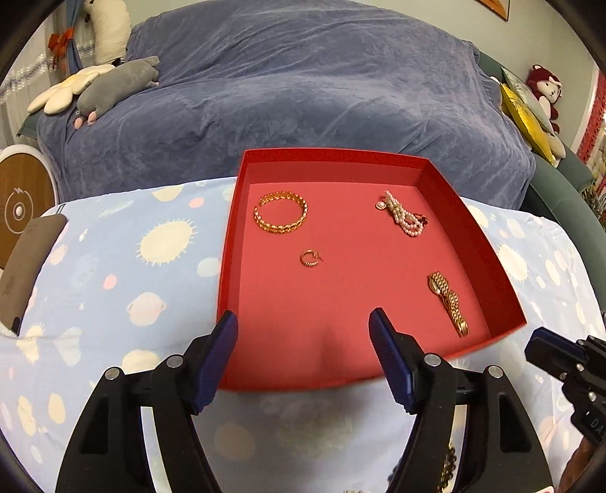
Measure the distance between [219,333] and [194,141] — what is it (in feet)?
2.292

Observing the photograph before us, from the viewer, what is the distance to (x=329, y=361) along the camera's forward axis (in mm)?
163

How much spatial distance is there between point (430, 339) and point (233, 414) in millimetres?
168

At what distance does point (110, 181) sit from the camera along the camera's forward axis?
24.31 inches

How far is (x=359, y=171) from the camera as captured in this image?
0.281m

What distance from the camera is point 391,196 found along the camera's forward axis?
0.257 meters

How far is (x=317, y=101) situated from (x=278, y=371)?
2.223 feet

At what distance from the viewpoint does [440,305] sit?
19.3 cm

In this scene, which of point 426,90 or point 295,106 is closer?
point 295,106

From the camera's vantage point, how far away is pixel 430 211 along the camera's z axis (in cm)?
27.2

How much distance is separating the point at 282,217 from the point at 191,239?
99 mm

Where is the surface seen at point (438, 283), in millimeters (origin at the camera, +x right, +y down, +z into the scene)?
(130, 27, 199)

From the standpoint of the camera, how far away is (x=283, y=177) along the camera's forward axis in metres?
0.279

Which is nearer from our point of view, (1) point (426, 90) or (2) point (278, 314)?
(2) point (278, 314)

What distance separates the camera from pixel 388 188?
294 millimetres

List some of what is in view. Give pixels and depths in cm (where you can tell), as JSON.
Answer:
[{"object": "blue blanket-covered sofa", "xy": [303, 95], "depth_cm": 57.5}, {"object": "gold watch", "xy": [449, 300], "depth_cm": 18.5}, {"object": "small gold ring", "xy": [311, 259]}, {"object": "gold bracelet", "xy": [281, 212]}, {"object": "red tray", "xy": [489, 262], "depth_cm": 17.8}, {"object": "pearl strand", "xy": [403, 218]}]

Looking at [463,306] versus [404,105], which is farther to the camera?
[404,105]

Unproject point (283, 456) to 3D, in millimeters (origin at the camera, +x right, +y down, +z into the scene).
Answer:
(-14, 136, 115)
